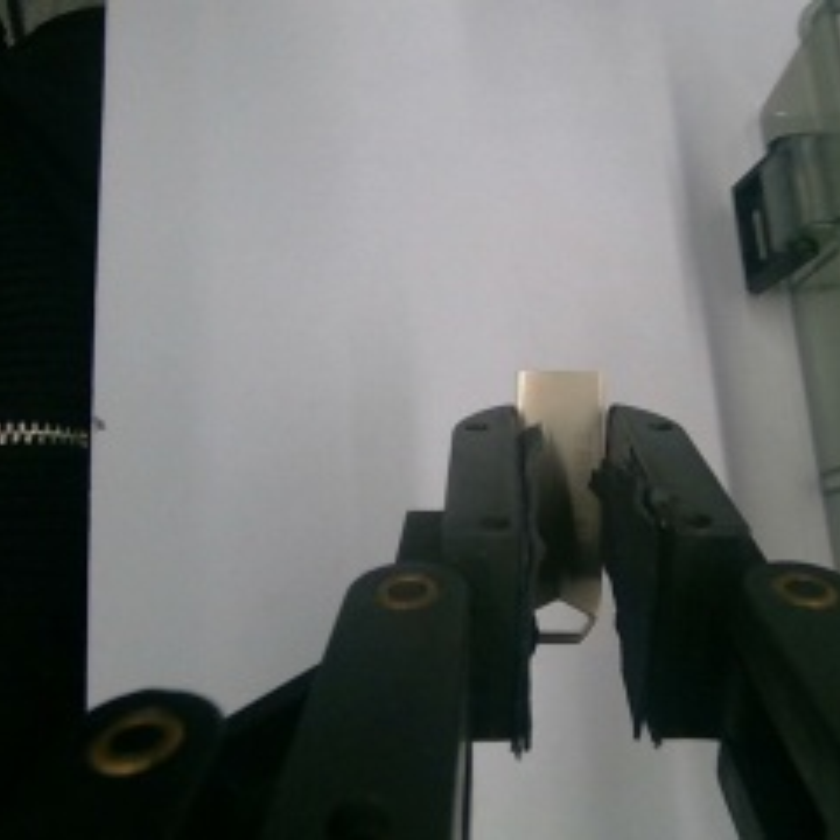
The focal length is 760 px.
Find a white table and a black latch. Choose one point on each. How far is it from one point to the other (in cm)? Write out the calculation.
White table: pixel (337, 264), depth ≈ 17.9 cm
Black latch: pixel (771, 211), depth ≈ 16.3 cm
Difference in the image plane ≈ 9.7 cm
Depth difference = 17.9 - 16.3 = 1.6 cm
Total distance = √(difference in the image plane² + depth difference²) = √(9.7² + 1.6²) = 9.8 cm
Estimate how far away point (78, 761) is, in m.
0.053
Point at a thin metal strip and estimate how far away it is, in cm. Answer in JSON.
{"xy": [561, 411], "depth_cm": 11.5}
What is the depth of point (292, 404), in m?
0.172
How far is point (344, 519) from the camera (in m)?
0.168
